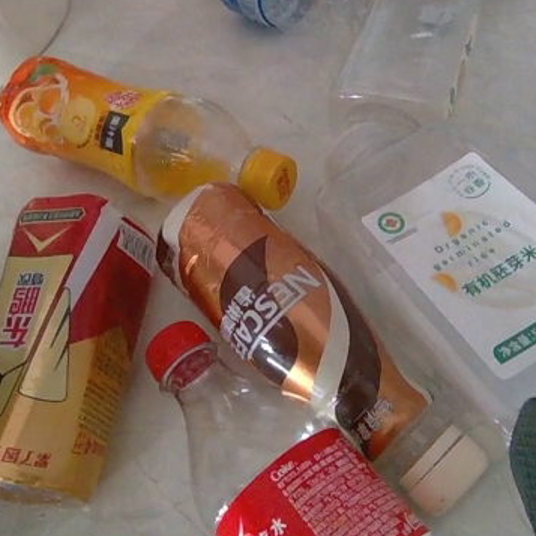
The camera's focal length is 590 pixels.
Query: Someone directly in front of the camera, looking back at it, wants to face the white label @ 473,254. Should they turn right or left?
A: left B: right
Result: A
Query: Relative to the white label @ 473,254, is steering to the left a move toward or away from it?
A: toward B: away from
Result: B
